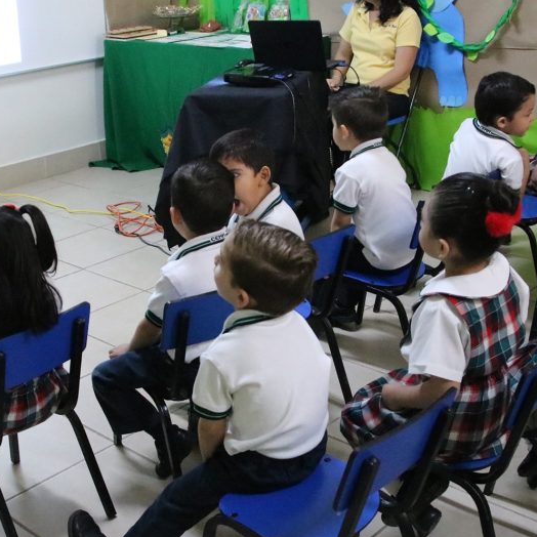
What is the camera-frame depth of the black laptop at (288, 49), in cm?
384.8
